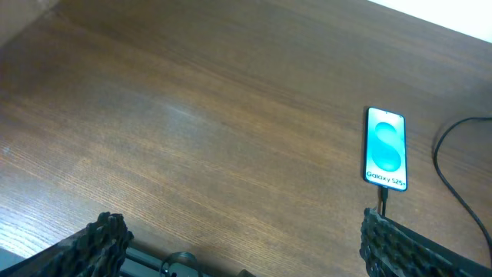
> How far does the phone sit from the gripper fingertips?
431 mm
